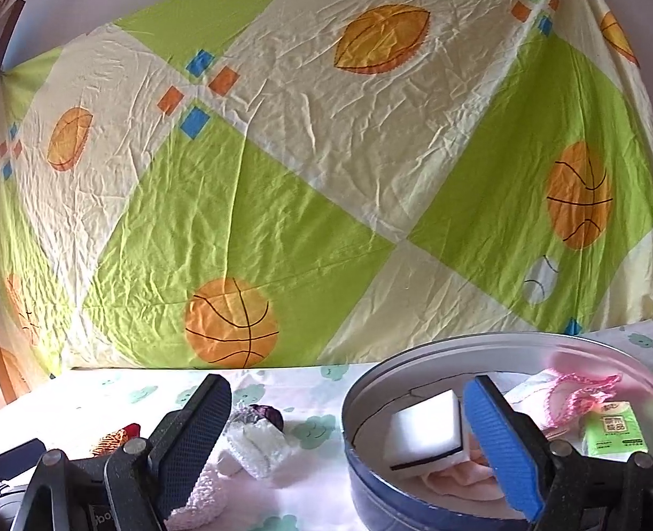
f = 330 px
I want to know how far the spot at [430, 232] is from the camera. 415 millimetres.
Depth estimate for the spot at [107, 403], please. 388 millimetres.
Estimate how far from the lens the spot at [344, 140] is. 396 millimetres.
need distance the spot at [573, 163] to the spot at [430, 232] 256 millimetres.
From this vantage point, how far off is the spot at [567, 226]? 383 millimetres.
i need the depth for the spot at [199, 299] 447 millimetres.
